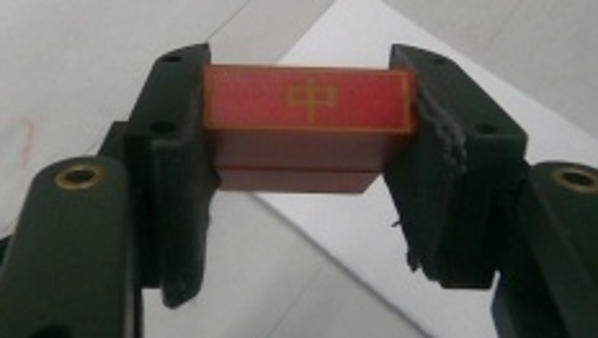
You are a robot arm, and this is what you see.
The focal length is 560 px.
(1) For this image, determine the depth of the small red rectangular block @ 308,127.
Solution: 0.098 m
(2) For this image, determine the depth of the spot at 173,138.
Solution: 0.080 m
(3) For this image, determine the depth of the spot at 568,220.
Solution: 0.072 m
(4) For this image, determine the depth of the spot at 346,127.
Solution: 0.099 m
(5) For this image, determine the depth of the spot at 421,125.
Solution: 0.099 m
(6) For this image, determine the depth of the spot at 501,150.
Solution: 0.083 m
